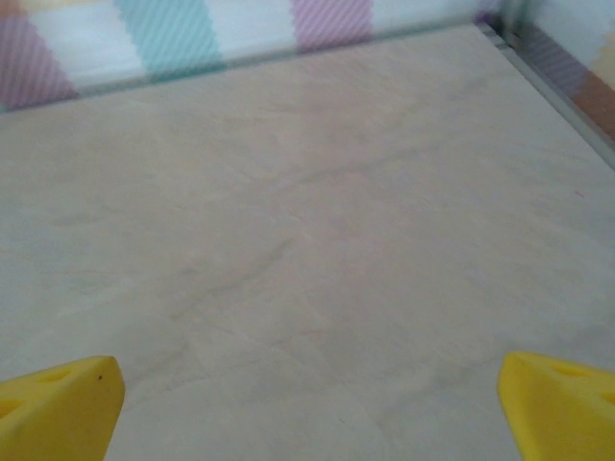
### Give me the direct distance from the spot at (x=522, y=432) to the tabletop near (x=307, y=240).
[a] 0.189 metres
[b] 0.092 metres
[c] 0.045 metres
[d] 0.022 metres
[a] 0.189 metres

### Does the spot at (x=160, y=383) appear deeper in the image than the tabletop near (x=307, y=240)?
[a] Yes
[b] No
[b] No

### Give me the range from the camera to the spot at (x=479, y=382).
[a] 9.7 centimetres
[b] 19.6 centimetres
[b] 19.6 centimetres

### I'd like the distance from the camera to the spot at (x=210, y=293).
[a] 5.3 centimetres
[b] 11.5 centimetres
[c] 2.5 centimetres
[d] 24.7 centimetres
[d] 24.7 centimetres

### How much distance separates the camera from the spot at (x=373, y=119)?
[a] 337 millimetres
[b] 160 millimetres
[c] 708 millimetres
[a] 337 millimetres

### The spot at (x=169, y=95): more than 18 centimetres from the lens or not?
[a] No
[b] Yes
[b] Yes

